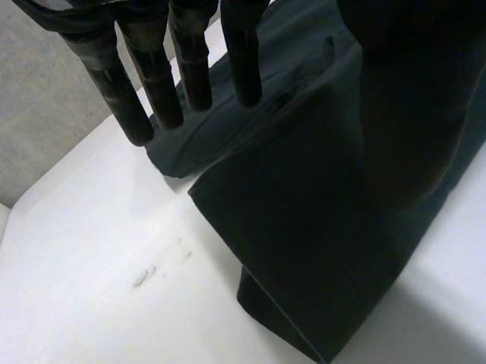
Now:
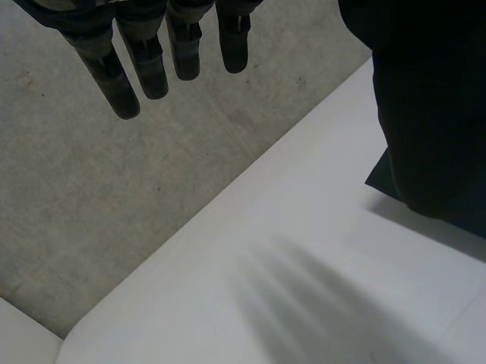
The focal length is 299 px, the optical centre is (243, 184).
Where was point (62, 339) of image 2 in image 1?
[10, 208]
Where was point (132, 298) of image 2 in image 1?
[72, 166]
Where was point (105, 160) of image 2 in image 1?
[26, 35]
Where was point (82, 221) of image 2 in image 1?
[11, 99]
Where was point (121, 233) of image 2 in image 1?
[54, 113]
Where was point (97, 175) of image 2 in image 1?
[19, 51]
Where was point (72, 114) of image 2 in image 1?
out of view
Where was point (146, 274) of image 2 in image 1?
[83, 149]
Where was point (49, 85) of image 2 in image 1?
out of view
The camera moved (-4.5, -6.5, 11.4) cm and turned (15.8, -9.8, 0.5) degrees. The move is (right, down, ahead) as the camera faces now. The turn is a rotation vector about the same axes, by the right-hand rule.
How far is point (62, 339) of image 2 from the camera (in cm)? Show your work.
Same point in image 1: (10, 208)
Lens distortion: small
Corrected for the turn = (10, 208) rotated by (-15.8, 9.8, -0.5) degrees = (73, 289)
Disparity in y = 289 - 339 = -50 px
Pixels from centre = 289 - 184 = 105 px
Depth = (focal length * move down - pixels from centre * move ahead) / disparity = (299 * (-6.5) - 105 * 11.4) / (-50) = (-1943.5 - 1197) / (-50) = -3140.5 / (-50) = 62.8 cm
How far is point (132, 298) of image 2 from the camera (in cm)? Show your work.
Same point in image 1: (72, 166)
Lens distortion: small
Corrected for the turn = (72, 166) rotated by (-15.8, 9.8, -0.5) degrees = (132, 249)
Disparity in y = 249 - 298 = -49 px
Pixels from centre = 249 - 184 = 65 px
Depth = (focal length * move down - pixels from centre * move ahead) / disparity = (299 * (-6.5) - 65 * 11.4) / (-49) = (-1943.5 - 741) / (-49) = -2684.5 / (-49) = 54.8 cm
